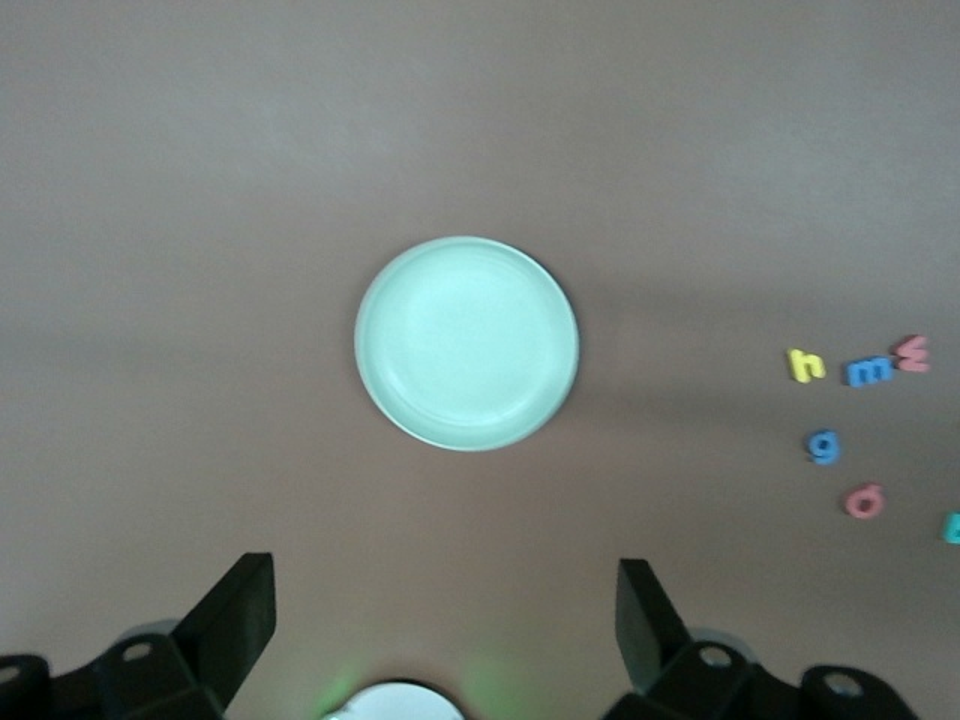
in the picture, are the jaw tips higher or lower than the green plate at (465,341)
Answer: lower
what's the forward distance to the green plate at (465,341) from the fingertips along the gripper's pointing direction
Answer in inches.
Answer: 15.3
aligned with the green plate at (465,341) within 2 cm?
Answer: no
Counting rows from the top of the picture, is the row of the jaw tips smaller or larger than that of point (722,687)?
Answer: smaller
